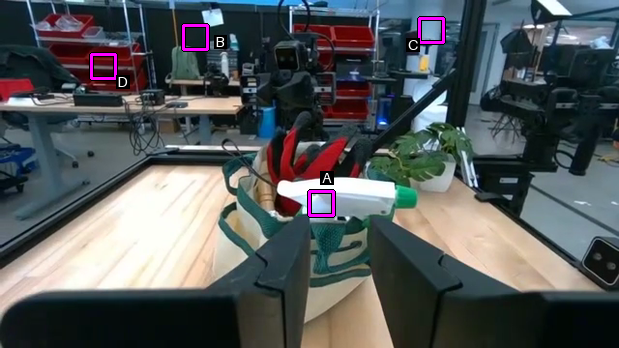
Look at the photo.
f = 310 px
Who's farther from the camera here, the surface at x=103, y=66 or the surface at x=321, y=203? surface at x=103, y=66
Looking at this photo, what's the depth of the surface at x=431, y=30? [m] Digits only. 4.31
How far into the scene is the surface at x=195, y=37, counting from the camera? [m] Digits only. 4.30
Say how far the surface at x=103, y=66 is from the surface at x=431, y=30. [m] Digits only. 4.46
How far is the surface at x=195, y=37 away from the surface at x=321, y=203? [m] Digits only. 4.80
